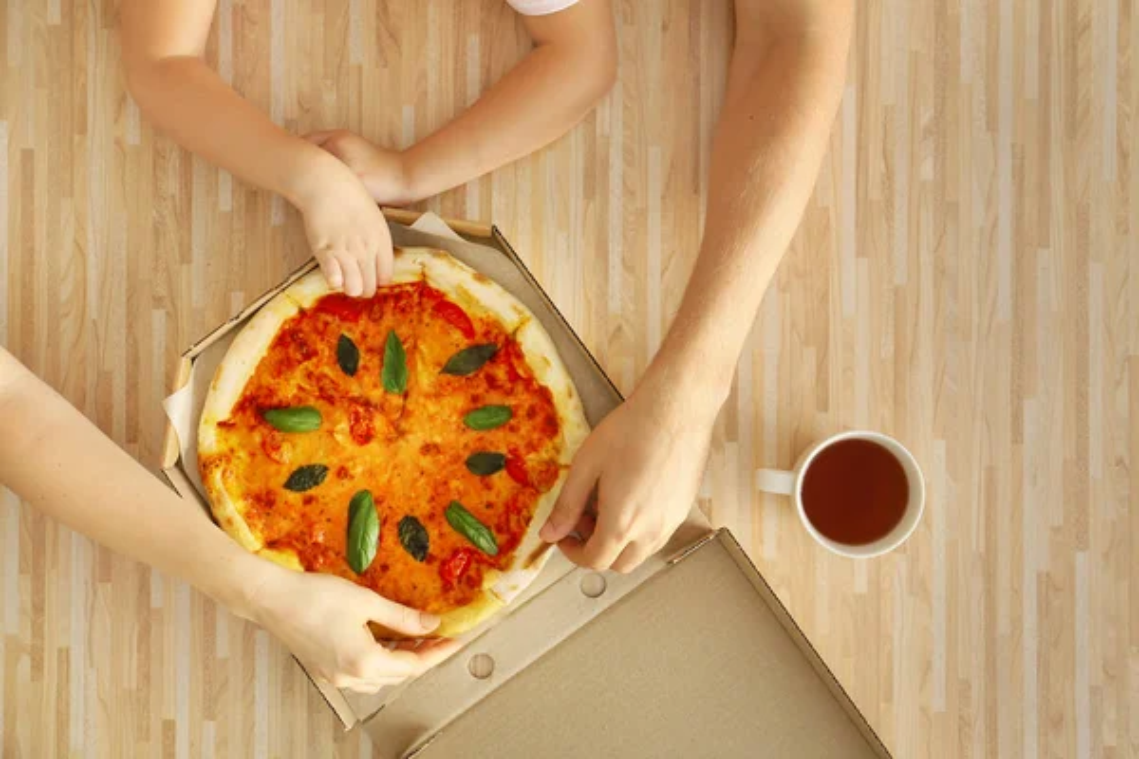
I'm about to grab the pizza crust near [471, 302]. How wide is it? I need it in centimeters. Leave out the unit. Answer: 27.0
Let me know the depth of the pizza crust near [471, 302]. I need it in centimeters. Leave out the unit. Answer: 116.2
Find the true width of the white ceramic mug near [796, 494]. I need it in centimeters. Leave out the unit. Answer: 12.1
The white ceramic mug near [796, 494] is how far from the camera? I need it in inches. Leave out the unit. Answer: 44.8
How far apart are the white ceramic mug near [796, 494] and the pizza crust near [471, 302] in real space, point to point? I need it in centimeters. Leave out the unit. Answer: 26.8
